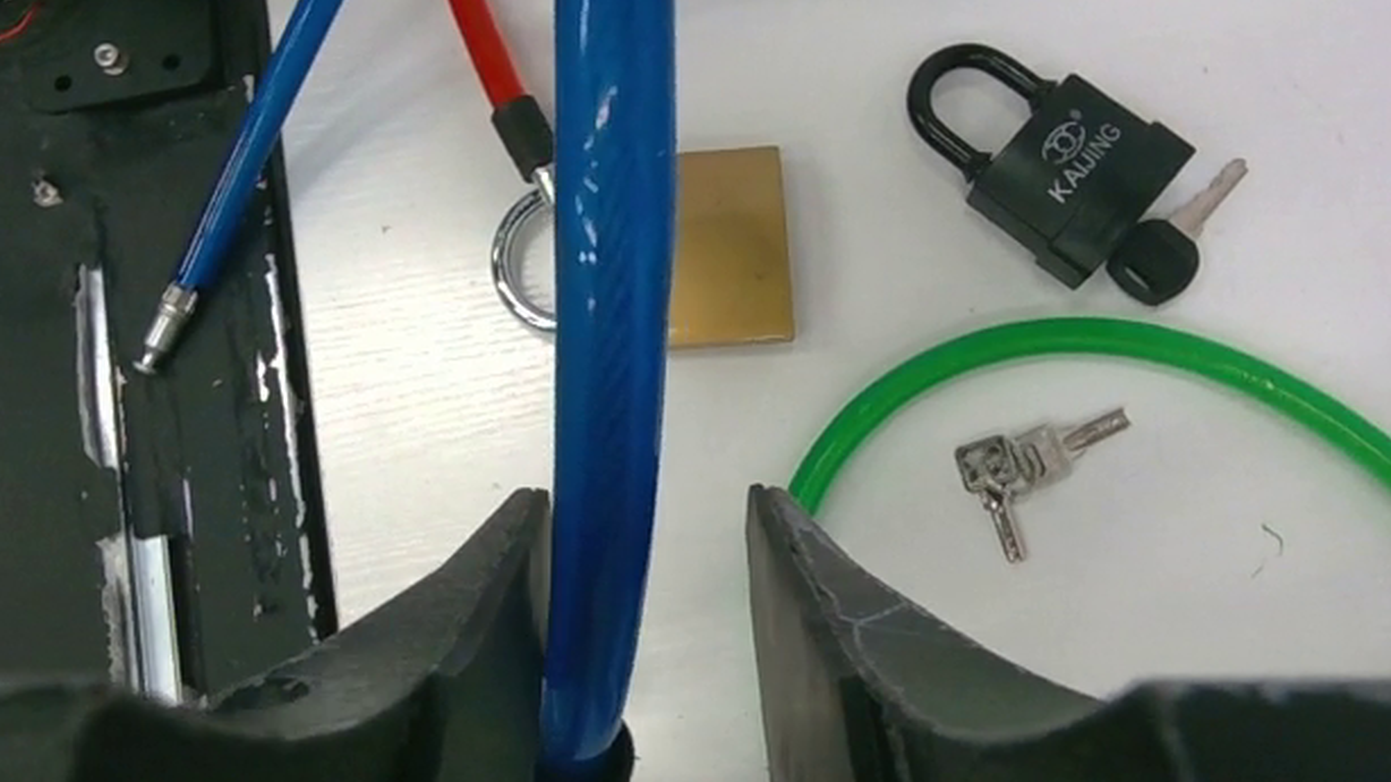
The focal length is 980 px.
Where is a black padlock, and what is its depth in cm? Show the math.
Location: (1088, 164)
Endpoints: (936, 53), (1135, 222)
Size in the image = √((1135 - 936)² + (222 - 53)²) = 261 px
True size ≈ 8.7 cm
Depth = focal length × true size / size in the image = 980 × 8.7 / 261 = 32.7 cm
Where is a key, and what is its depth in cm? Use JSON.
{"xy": [1156, 257], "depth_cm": 32.3}
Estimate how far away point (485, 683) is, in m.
0.093
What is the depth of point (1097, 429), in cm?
32.0
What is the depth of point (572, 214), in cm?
10.2
